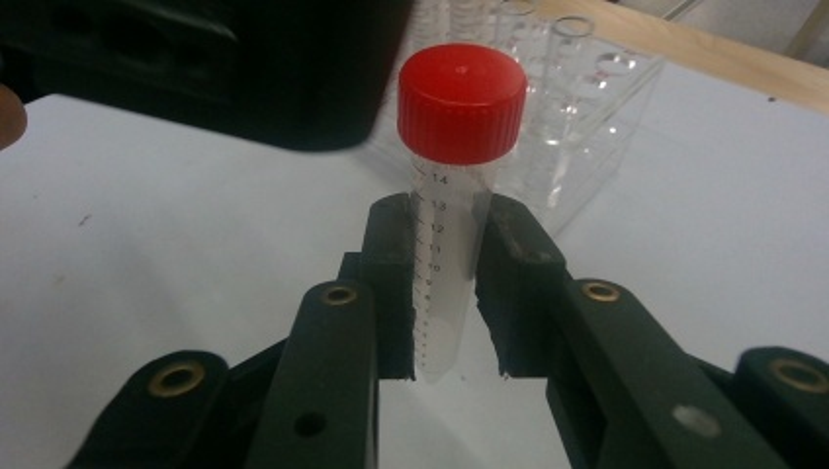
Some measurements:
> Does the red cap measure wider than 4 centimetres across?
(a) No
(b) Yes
a
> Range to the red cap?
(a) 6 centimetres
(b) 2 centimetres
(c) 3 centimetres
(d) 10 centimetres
a
